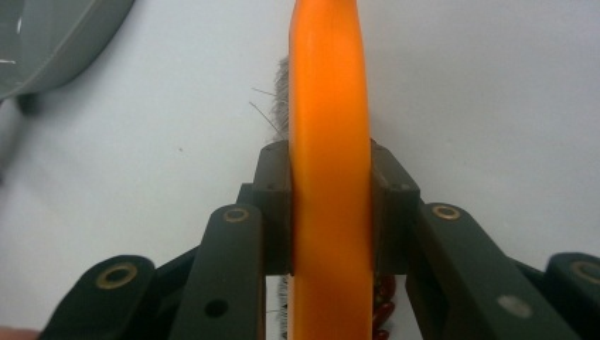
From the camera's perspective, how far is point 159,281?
62 mm

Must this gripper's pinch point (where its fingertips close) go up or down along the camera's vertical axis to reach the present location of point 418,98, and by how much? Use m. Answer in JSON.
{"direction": "up", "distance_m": 0.038}

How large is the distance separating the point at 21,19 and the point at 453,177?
1.285 feet

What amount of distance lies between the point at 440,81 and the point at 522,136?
3.8 cm

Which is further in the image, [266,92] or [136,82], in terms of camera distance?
[136,82]

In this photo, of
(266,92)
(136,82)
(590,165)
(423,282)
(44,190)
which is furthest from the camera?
(44,190)

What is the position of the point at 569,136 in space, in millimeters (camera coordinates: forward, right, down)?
(110, 97, -12)

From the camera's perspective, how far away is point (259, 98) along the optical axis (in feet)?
0.55

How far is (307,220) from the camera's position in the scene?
0.08m

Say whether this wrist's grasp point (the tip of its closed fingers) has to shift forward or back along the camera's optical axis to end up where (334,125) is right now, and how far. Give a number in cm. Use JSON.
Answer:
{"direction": "back", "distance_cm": 3.4}

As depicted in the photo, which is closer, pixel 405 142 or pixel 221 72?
pixel 405 142

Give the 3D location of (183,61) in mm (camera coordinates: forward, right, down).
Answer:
(197, -75, -69)

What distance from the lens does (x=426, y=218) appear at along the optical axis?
0.229ft

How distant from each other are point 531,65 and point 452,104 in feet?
0.10

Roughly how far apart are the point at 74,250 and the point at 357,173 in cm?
22.7

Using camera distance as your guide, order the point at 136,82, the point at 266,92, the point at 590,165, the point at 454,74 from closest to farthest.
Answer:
the point at 590,165 < the point at 454,74 < the point at 266,92 < the point at 136,82

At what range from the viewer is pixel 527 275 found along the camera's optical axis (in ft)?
0.21

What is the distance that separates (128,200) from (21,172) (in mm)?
137

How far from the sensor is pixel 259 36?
17.5cm

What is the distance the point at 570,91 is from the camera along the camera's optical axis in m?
0.11

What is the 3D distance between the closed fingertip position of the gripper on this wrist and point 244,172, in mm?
66

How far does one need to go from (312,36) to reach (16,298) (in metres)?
0.30

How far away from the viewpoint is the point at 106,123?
22.0 centimetres

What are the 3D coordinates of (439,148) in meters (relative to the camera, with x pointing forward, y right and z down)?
(0.127, 0.058, -0.009)

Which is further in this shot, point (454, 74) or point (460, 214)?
point (454, 74)

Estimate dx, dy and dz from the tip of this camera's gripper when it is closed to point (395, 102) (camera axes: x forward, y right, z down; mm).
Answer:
(25, 34, -36)

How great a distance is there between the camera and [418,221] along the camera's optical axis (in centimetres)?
7.2
